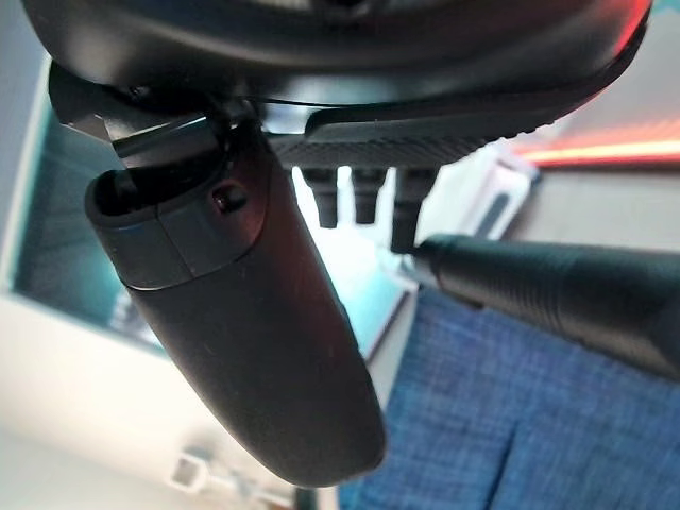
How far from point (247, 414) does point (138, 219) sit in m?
0.043

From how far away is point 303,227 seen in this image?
0.063 metres

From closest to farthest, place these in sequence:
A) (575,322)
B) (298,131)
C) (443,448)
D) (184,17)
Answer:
1. (184,17)
2. (298,131)
3. (575,322)
4. (443,448)

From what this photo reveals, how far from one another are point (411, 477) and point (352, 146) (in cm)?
25.5

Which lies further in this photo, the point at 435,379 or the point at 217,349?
the point at 435,379

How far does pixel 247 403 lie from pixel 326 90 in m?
0.060

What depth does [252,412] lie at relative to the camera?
0.067 meters

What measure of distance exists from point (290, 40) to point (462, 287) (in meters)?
0.135

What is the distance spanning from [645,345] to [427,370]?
0.635 ft

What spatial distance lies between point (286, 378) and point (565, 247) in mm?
85

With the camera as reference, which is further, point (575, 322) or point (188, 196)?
point (575, 322)

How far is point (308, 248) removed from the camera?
0.204ft

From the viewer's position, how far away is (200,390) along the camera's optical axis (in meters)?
0.066

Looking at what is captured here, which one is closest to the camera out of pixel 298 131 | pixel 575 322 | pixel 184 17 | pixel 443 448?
pixel 184 17

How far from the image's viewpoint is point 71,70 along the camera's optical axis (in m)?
0.049

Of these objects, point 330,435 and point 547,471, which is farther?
point 547,471

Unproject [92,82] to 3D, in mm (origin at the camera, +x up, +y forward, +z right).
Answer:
(29, 51, -39)

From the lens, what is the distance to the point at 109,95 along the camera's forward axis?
0.051m

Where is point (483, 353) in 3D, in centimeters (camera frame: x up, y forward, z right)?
(-7.3, 25.9, 11.7)

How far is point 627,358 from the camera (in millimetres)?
87

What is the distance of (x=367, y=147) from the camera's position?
0.074 meters

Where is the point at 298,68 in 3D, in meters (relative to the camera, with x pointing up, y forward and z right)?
(0.028, 0.046, -0.006)

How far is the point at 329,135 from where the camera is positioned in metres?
0.061
